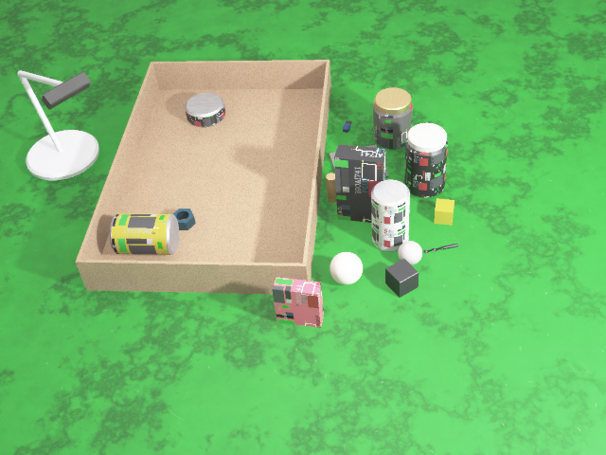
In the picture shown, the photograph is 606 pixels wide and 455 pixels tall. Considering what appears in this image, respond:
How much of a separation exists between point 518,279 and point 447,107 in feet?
1.617

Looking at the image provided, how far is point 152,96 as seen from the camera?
5.991ft

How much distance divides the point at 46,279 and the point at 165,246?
0.230 m

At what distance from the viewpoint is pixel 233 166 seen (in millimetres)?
1669

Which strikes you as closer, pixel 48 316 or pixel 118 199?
pixel 48 316

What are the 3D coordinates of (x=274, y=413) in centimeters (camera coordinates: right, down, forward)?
(-4.4, 28.6, 126.0)

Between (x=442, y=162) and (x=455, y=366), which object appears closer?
(x=455, y=366)

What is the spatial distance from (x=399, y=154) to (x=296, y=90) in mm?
313

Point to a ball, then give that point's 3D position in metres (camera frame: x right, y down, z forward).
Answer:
[410, 252], at (0.186, 0.043, 1.422)

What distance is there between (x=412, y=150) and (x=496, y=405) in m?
0.493

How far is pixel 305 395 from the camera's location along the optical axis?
127.9cm

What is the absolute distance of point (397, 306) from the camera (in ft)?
4.556

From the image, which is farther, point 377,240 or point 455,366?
point 377,240

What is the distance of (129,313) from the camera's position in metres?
1.421

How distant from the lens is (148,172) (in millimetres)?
1676

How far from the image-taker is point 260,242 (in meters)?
1.514

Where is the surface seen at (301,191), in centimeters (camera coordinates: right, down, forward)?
(-0.3, -6.9, 160.1)

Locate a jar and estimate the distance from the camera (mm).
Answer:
(392, 118), 1611 mm

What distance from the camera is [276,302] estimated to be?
1.345 metres
